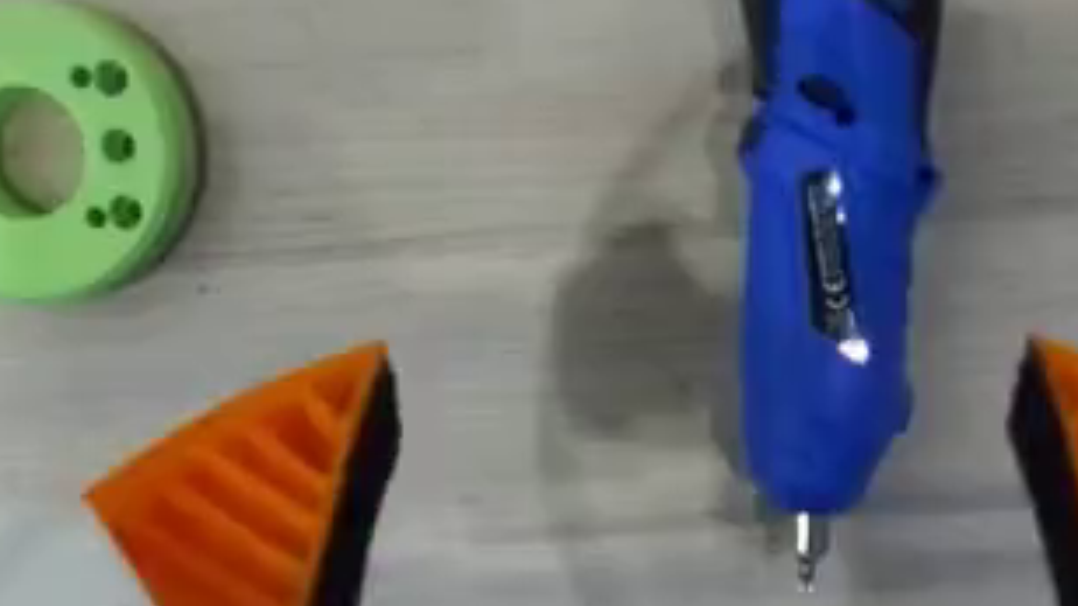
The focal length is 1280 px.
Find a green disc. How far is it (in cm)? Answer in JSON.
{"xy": [5, 54], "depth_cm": 36.5}
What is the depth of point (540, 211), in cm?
38.5
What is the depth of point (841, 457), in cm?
34.8
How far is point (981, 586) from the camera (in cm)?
39.2
